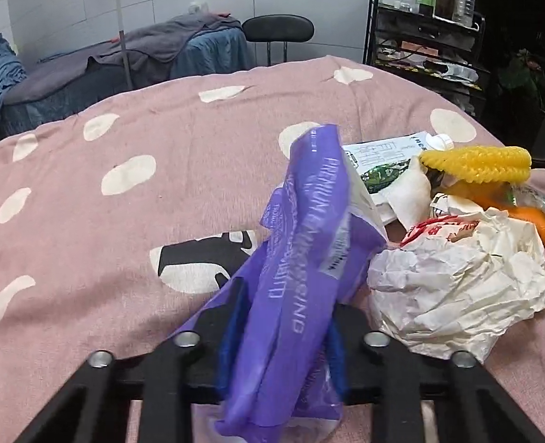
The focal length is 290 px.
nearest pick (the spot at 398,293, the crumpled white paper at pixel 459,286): crumpled white paper at pixel 459,286
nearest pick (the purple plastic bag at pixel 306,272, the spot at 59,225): purple plastic bag at pixel 306,272
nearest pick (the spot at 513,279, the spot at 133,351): spot at 513,279
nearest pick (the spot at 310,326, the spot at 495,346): spot at 310,326
